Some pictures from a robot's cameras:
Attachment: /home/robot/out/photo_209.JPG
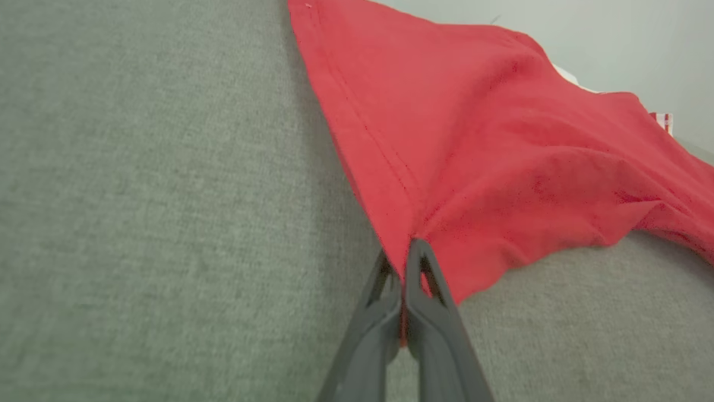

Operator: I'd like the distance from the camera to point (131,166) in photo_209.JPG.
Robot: around 12.6 centimeters
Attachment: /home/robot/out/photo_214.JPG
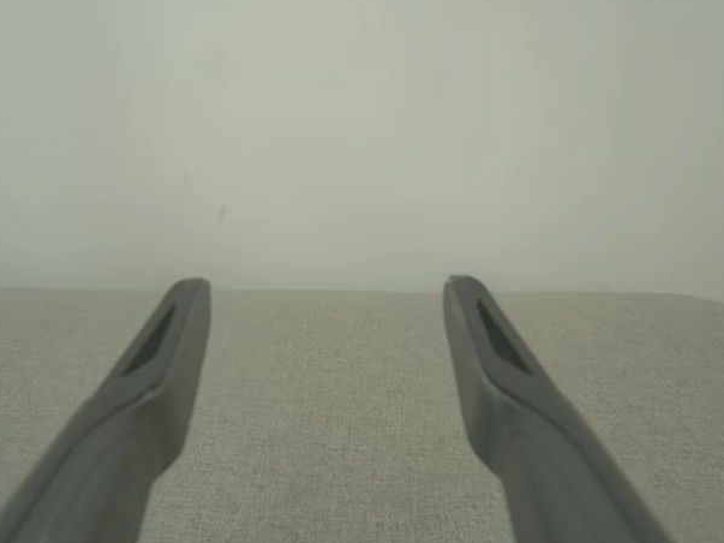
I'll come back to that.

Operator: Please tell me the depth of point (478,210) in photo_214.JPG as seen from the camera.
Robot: around 53.2 centimeters
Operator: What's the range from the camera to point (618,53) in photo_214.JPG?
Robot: around 45.7 centimeters
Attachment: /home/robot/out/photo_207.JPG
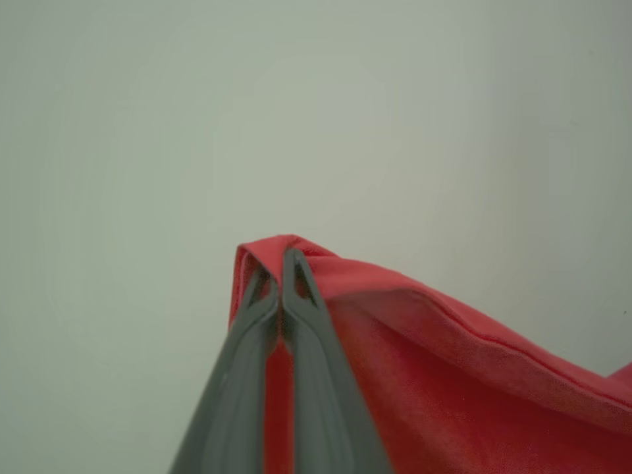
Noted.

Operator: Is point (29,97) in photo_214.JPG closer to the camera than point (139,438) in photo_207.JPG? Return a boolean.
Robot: false
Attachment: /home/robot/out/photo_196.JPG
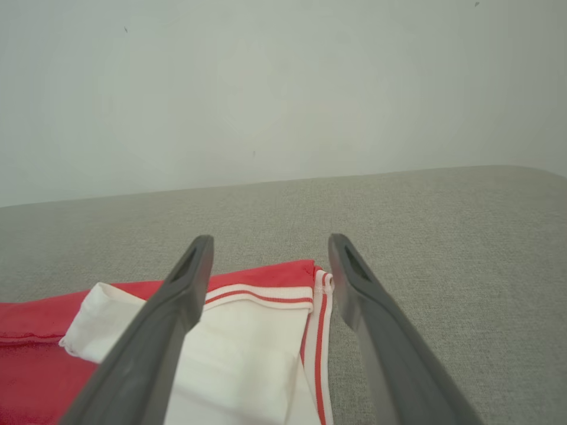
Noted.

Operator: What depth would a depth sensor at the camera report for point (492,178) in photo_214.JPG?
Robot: around 51.6 centimeters
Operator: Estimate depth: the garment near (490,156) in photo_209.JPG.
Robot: around 17.4 centimeters
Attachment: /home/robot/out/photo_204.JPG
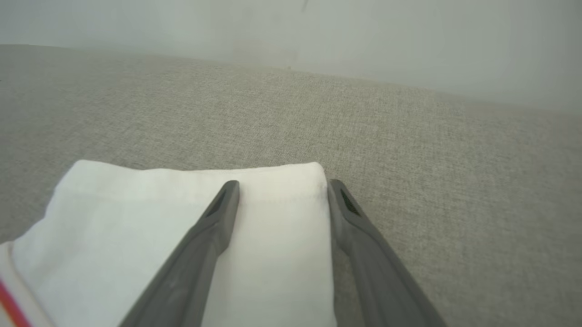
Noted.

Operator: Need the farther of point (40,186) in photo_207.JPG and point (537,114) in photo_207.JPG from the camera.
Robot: point (537,114) in photo_207.JPG
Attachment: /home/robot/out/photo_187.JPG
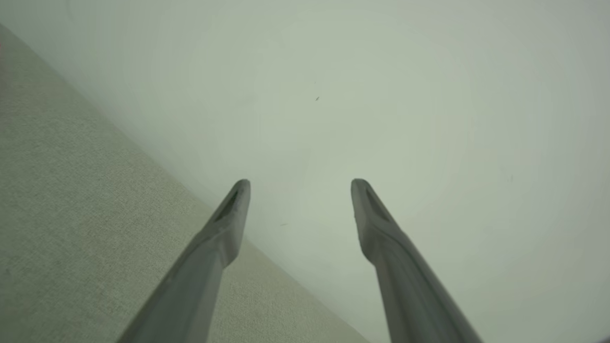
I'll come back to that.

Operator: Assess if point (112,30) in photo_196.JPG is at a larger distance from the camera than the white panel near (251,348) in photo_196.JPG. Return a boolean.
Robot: true
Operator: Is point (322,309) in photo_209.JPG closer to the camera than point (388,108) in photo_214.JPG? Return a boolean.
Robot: true
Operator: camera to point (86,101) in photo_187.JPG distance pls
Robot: around 31.8 centimeters
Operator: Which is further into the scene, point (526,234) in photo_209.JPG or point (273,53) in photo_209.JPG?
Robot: point (273,53) in photo_209.JPG
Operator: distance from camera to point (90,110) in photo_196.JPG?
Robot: around 54.8 centimeters
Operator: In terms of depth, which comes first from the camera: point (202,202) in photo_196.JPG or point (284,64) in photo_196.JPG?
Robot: point (202,202) in photo_196.JPG
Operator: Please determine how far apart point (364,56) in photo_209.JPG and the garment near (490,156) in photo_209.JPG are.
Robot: around 8.4 centimeters
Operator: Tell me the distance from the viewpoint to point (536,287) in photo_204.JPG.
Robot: around 7.9 centimeters
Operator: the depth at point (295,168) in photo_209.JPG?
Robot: around 14.7 centimeters
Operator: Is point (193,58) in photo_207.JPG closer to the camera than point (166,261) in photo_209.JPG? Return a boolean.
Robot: false
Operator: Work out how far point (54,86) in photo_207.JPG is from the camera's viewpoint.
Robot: around 37.4 centimeters
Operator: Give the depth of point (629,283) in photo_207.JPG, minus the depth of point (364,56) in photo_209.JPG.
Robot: 31.9 centimeters
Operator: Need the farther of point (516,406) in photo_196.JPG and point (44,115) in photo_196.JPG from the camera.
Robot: point (44,115) in photo_196.JPG
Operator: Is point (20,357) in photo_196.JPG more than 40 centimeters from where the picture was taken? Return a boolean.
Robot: false
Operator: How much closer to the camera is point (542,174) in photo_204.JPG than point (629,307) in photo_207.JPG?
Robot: 40.4 centimeters
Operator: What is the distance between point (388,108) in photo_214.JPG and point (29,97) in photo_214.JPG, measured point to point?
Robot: around 31.3 centimeters
